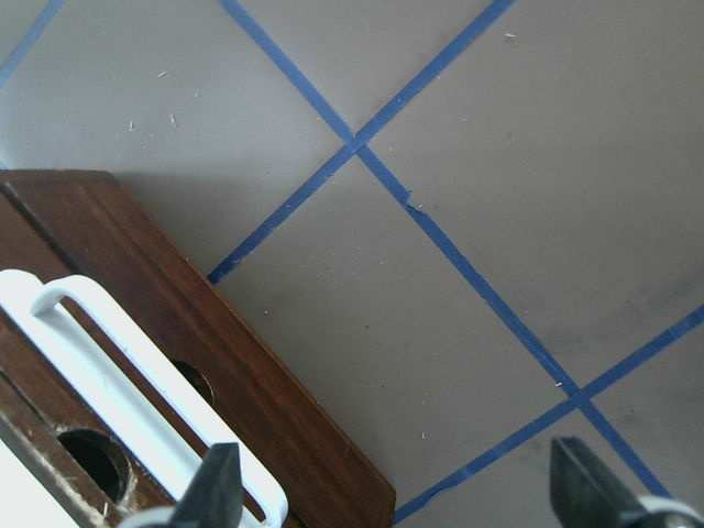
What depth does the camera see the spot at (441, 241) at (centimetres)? 36.2 cm.
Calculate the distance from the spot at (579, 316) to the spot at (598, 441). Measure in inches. 3.7 in.
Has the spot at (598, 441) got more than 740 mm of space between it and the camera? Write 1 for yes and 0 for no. 0
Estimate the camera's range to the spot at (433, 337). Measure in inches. 14.8 in.
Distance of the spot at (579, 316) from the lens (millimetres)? 353 mm.
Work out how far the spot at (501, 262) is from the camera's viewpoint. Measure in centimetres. 35.7 cm.
